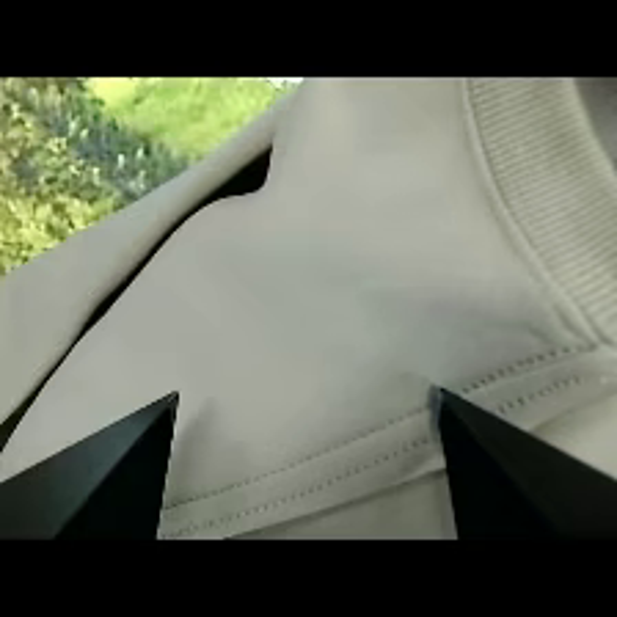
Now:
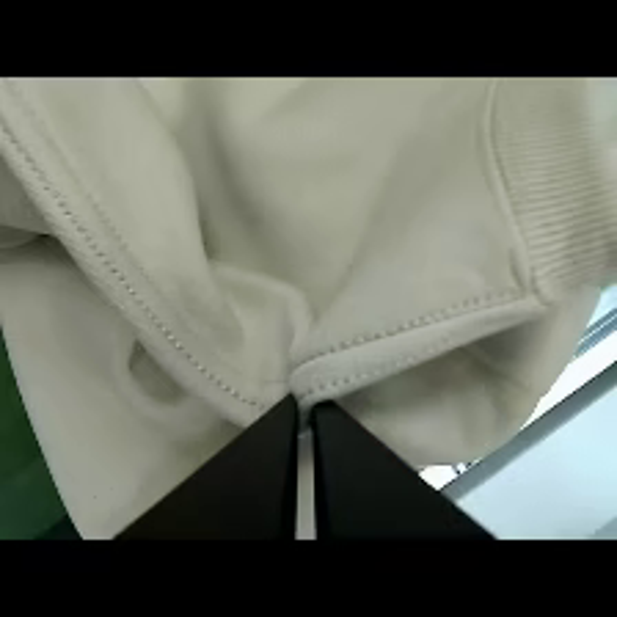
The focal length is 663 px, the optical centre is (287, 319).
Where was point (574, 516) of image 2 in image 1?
out of view
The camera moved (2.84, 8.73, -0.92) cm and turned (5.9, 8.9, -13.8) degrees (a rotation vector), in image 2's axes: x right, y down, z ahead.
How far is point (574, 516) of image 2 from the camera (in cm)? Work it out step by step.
Same point in image 1: out of view, so can't triangulate
Estimated depth ≈ 32.9 cm
